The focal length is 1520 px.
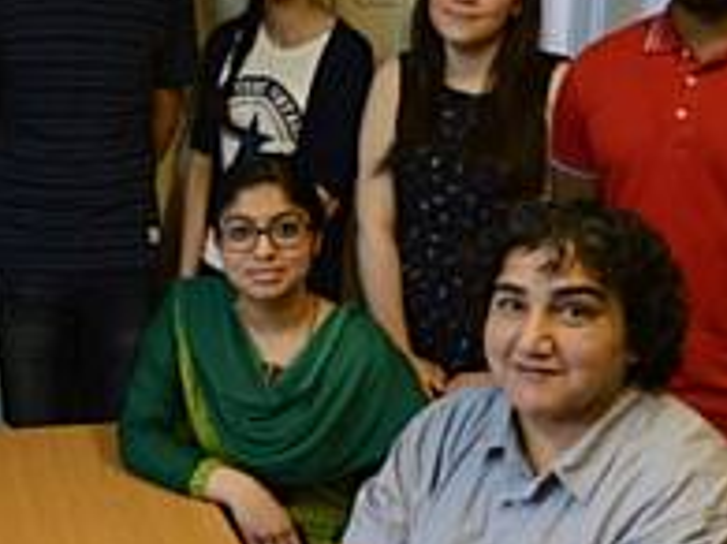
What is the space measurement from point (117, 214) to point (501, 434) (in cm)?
130

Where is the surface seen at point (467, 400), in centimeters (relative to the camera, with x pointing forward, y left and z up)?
(194, -12, -16)

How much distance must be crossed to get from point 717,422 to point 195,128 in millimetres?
1190

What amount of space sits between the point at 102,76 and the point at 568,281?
1.41m

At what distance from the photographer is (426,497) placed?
6.33 ft

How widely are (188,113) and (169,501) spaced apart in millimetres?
1128

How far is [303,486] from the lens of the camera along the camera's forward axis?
7.52 ft

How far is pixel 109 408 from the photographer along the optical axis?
3098mm

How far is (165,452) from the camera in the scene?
2292 mm

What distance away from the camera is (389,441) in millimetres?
2298

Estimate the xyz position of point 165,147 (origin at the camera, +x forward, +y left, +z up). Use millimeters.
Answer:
(3164, 408, 260)

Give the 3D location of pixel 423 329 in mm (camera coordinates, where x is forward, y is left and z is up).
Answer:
(2656, -95, -100)

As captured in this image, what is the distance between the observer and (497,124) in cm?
260

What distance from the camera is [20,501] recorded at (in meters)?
2.21

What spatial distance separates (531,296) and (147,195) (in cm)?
136

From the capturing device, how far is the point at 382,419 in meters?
2.28

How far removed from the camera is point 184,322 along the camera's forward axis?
7.67ft
